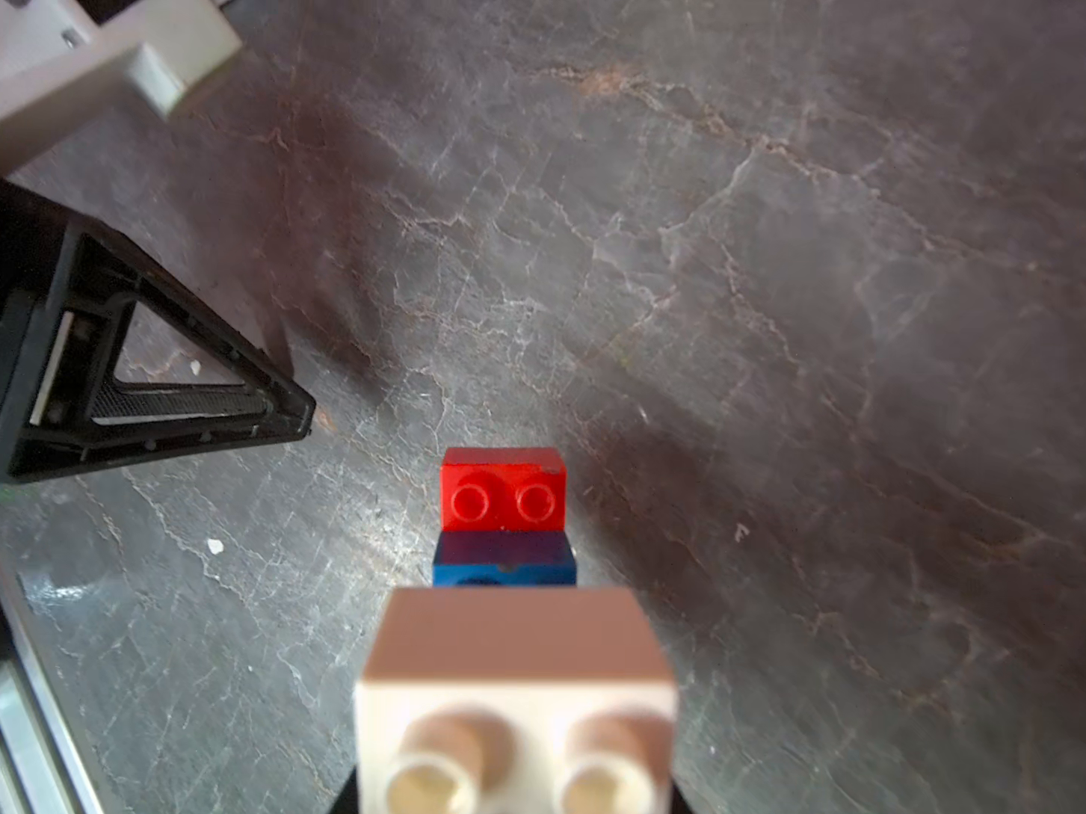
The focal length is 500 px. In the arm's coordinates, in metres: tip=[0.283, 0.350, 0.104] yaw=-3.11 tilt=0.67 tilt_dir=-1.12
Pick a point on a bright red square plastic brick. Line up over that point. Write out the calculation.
Bright red square plastic brick: at (502, 486)
Going straight down, the gripper lands at: (574, 627)
Gap right in the image ~ -0.008 m
Gap up in the image ~ 0.043 m
Image right, in the arm's axes = (cos(yaw), sin(yaw)) = (cos(-3.11), sin(-3.11)) = (-1.000, -0.032)
Image up, in the arm's axes = (-sin(yaw), cos(yaw)) = (0.032, -1.000)
Move = gap right * image right + gap up * image up = -0.008 * (-1.000, -0.032) + 0.043 * (0.032, -1.000) = (0.009, -0.043) m
New position = tip + move = (0.283, 0.350) + (0.009, -0.043) = (0.292, 0.307) m
Length of the move = sqrt(0.009**2 + (-0.043)**2) = 0.044 m
Lined up before moving (within 0.02 m)? 0.044 >= 0.02, so no
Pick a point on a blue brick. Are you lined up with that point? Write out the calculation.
Blue brick: at (477, 557)
Going straight down, the gripper lands at: (574, 627)
Gap right in the image ~ -0.009 m
Gap up in the image ~ 0.028 m
Image right, in the arm's axes = (cos(yaw), sin(yaw)) = (cos(-3.11), sin(-3.11)) = (-1.000, -0.032)
Image up, in the arm's axes = (-sin(yaw), cos(yaw)) = (0.032, -1.000)
Move = gap right * image right + gap up * image up = -0.009 * (-1.000, -0.032) + 0.028 * (0.032, -1.000) = (0.010, -0.028) m
New position = tip + move = (0.283, 0.350) + (0.010, -0.028) = (0.293, 0.322) m
Length of the move = sqrt(0.010**2 + (-0.028)**2) = 0.030 m
Lined up (within 0.02 m)? 0.030 >= 0.02, so no
